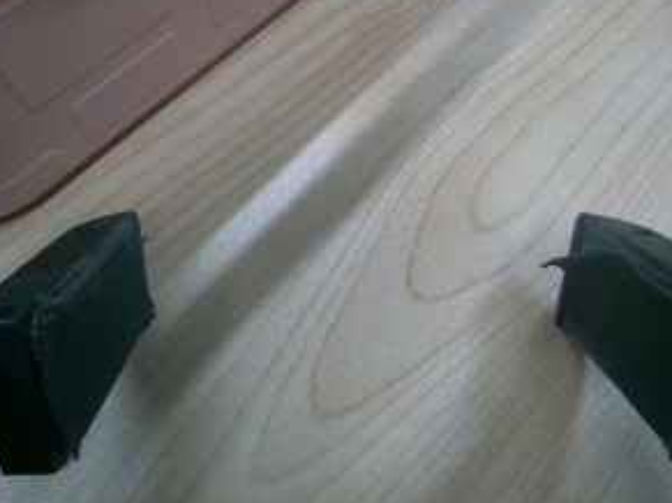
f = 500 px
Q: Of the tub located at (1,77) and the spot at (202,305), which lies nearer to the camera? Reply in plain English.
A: The tub located at (1,77) is closer.
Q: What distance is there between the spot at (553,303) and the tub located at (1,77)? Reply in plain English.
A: approx 10.9cm
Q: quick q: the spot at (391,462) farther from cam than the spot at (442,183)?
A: No
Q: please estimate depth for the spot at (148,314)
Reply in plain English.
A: It's 9.7cm away.
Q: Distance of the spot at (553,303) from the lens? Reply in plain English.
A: It's roughly 10.4cm from the lens.
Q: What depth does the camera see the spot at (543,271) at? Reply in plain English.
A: Close to 10.6cm.
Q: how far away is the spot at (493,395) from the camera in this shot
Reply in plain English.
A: The depth is 9.5cm.
